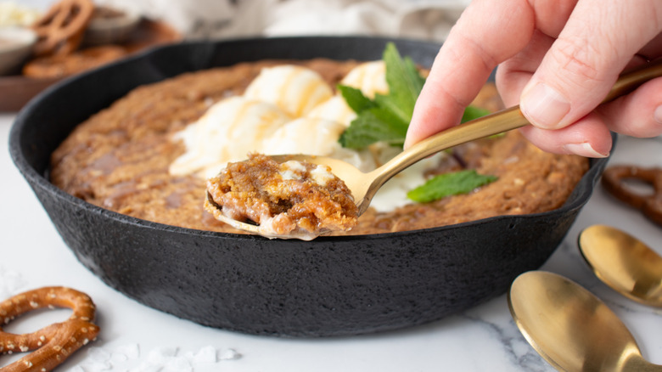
**Please report the distance between the lens and the cast iron skillet. Measure in inches.**
The depth is 11.4 inches.

**Planning a pinch grasp: is the mint sprig seen at column 389, row 105 narrower than the 2.3 inches finger gap? (Y/N)**
Y

**camera to the mint sprig seen at column 389, row 105 distance pls
Measure in inches.**
15.0 inches, roughly.

